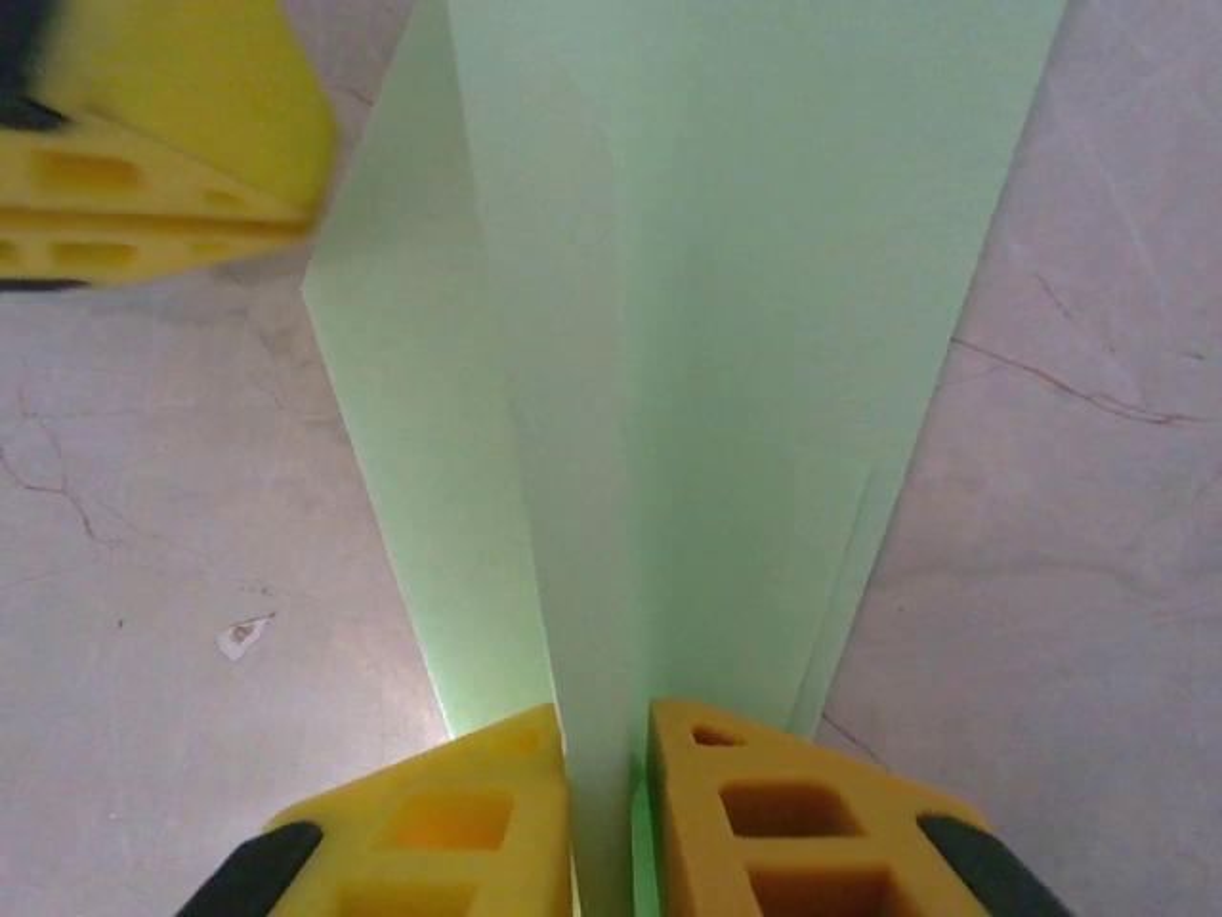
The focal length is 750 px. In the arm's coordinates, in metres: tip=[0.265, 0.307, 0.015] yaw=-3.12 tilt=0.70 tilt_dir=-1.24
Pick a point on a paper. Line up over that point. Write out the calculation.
Paper: pixel (726, 287)
Where the gripper would land: (614, 743)
Error right in the picture ≈ 0.016 m
Error up in the picture ≈ 0.058 m
Picture right, in the arm's axes = (cos(yaw), sin(yaw)) = (cos(-3.12), sin(-3.12)) = (-1.000, -0.022)
Picture up, in the arm's axes = (-sin(yaw), cos(yaw)) = (0.022, -1.000)
Move = error right × picture right + error up × picture up = 0.016 × (-1.000, -0.022) + 0.058 × (0.022, -1.000) = (-0.015, -0.058) m
Goal = tip + move = (0.265, 0.307) + (-0.015, -0.058) = (0.250, 0.249) m
Length of the move = √((-0.015)² + (-0.058)²) = 0.060 m
Lined up before the move (within 0.02 m)? 0.060 ≥ 0.02, so no
